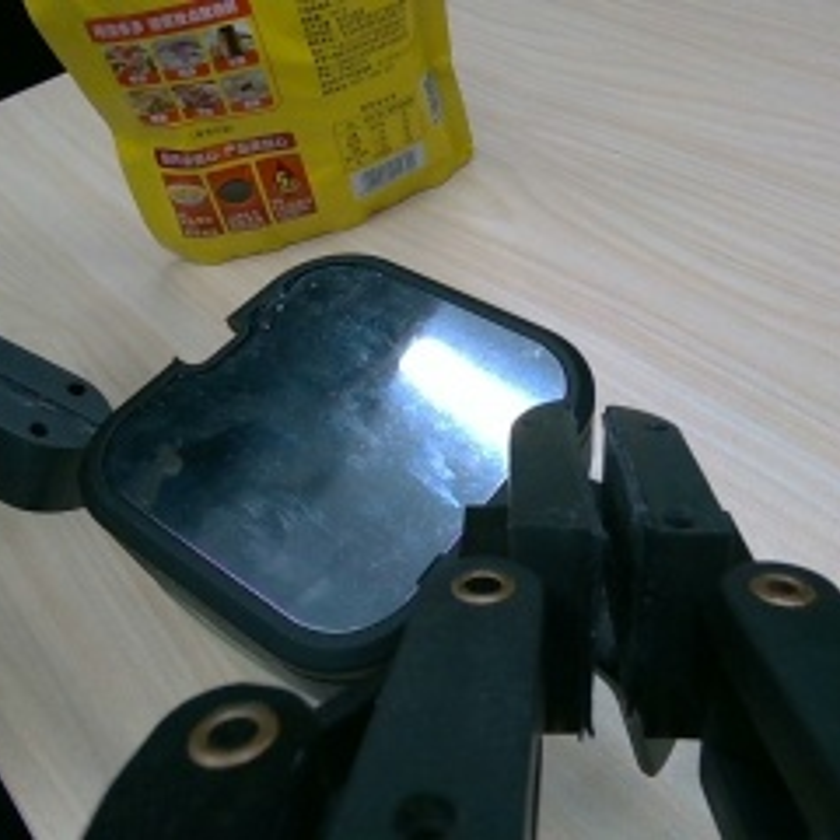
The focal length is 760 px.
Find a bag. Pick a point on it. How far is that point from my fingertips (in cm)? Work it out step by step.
Where the fingertips would meet: at (580, 464), depth ~ 11.2 cm
Bag: at (281, 110), depth ~ 26.8 cm
Ahead = object depth - fingertip depth = 26.8 - 11.2 = 15.6 cm
Right of the fingertips ~ -9.3 cm
Down from the fingertips ~ -11.6 cm
Distance = sqrt(ahead**2 + right**2 + down**2) = sqrt(15.6**2 + (-9.3)**2 + (-11.6)**2) = 21.6 cm
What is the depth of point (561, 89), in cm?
37.3
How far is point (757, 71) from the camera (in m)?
0.371
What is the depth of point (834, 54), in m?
0.377
